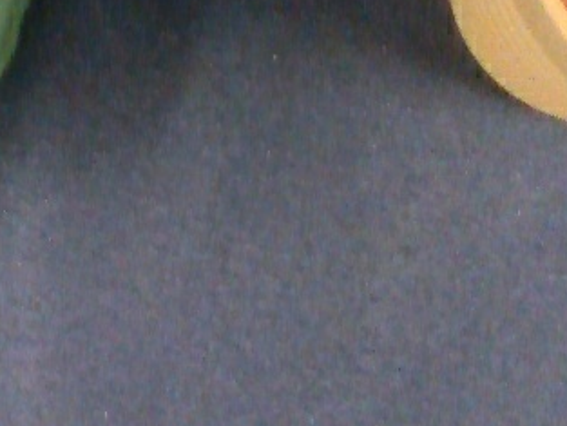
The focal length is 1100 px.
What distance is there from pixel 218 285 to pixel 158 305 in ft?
0.039

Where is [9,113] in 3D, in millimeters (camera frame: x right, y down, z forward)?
(-52, -19, 205)

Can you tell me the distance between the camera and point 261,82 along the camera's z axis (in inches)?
8.13

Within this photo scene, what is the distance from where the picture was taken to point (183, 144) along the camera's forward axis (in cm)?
20.6

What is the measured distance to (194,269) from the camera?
20.8 cm

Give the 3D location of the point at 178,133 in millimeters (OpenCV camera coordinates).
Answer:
(-20, -15, 206)

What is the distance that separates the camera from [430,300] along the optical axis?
0.690 ft

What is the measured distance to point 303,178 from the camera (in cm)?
20.8

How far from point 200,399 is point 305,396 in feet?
0.065

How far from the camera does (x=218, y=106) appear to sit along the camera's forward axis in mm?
206

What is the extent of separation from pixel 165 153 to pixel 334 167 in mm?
32

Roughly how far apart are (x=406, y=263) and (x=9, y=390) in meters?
0.079

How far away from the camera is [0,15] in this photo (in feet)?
0.570

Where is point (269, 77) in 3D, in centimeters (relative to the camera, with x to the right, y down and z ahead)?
(-0.3, -2.6, 20.6)

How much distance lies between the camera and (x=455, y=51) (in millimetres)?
208

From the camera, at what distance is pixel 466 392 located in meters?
0.211

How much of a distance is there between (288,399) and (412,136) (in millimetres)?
55
